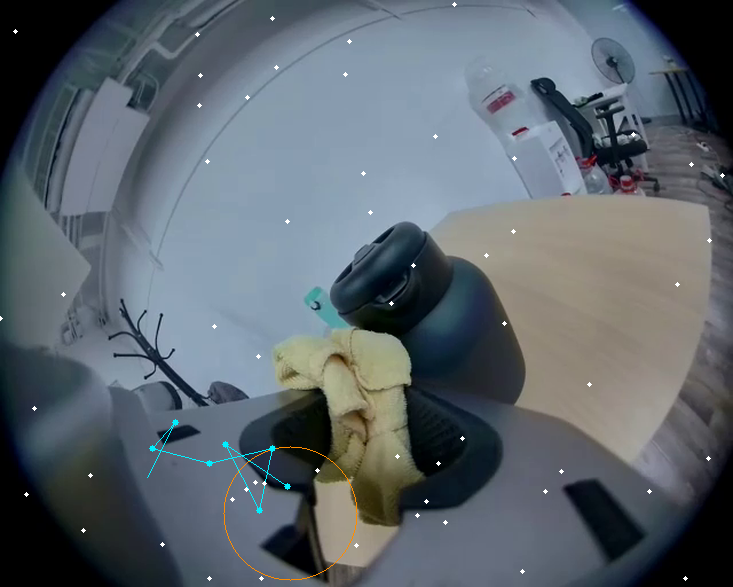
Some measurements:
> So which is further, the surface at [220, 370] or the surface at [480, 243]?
That's the surface at [220, 370].
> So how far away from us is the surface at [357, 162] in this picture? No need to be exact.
Its depth is about 85 cm.
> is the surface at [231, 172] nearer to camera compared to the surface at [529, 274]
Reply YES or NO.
NO
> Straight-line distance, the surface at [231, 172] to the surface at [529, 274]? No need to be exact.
Straight line: 154 cm.
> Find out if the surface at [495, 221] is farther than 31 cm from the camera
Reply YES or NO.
YES
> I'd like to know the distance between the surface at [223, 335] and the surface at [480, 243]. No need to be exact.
approx 177 cm
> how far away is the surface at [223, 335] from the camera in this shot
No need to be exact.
It's about 119 cm away.
